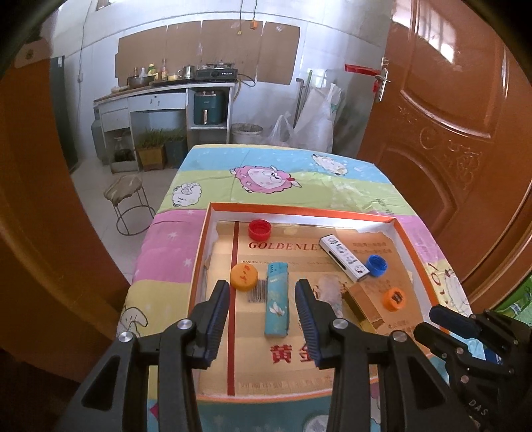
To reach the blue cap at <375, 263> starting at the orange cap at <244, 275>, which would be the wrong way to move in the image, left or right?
left

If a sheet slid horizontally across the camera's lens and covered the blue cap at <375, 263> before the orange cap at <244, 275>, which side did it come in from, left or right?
right

